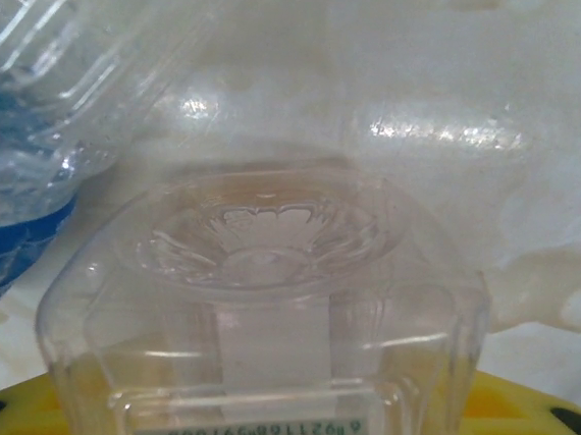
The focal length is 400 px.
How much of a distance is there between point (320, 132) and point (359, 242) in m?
0.030

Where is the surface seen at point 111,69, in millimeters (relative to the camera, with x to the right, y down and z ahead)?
(-39, -32, 85)

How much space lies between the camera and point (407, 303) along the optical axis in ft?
0.362

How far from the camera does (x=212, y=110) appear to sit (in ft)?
0.298

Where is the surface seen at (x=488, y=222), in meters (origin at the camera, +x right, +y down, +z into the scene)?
(0.051, 0.001, 0.105)

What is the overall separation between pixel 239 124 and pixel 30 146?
0.146ft

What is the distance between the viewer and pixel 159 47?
8.5cm

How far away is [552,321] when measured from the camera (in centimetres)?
11.8

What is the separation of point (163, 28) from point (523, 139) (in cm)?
8.7

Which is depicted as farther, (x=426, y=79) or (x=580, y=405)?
(x=580, y=405)

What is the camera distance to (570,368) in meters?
0.124

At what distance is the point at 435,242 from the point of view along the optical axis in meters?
0.106

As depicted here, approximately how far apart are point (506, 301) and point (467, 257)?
1.9cm

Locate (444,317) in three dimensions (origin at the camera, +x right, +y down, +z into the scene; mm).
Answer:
(43, 28, 114)

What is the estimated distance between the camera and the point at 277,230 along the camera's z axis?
10.1 centimetres

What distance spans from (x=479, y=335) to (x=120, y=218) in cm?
10.4

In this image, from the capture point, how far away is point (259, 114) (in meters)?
0.092

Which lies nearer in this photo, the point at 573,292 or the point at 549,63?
the point at 549,63

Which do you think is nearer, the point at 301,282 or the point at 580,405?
the point at 301,282

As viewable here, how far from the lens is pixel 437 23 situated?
0.088 m

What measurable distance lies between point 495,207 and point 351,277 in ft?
0.134
